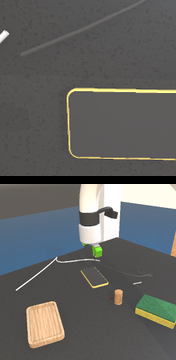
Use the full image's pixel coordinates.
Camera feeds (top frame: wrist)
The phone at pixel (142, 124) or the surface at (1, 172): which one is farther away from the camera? The surface at (1, 172), it's more distant.
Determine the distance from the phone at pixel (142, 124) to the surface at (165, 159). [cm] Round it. They're about 4 cm apart.
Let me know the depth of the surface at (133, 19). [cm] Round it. Close to 23 cm.
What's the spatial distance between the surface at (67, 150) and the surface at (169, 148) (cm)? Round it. Around 10 cm.
